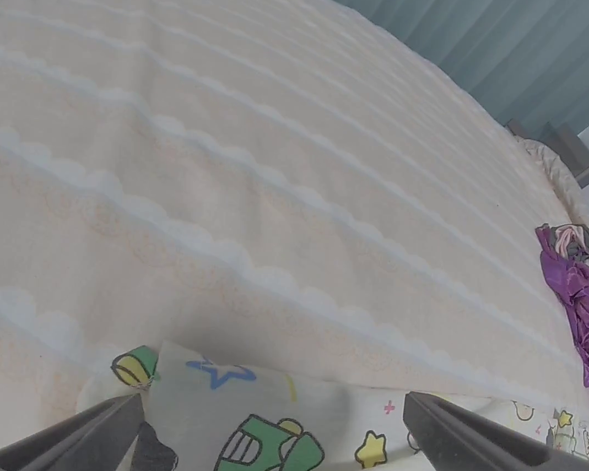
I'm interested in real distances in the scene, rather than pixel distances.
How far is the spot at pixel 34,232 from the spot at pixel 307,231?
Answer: 164 mm
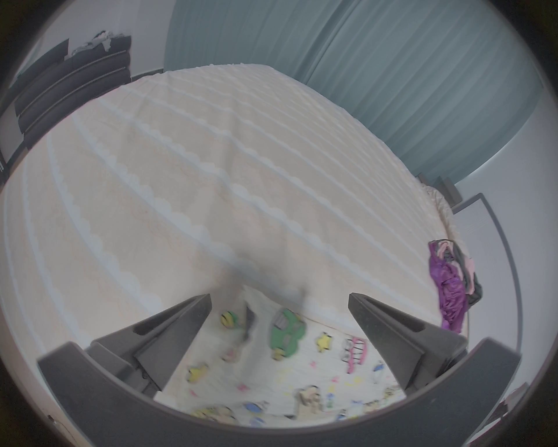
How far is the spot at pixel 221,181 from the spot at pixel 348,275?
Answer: 217 mm
